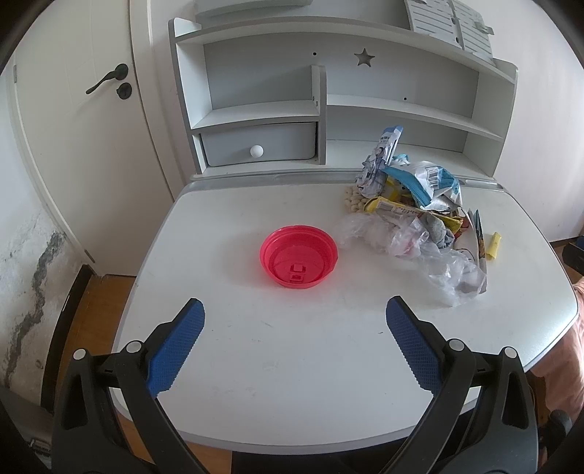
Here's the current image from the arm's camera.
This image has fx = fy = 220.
The red lid measures 3.2 inches across.
Along the camera's viewing axis, the drawer is 16.2 inches out.
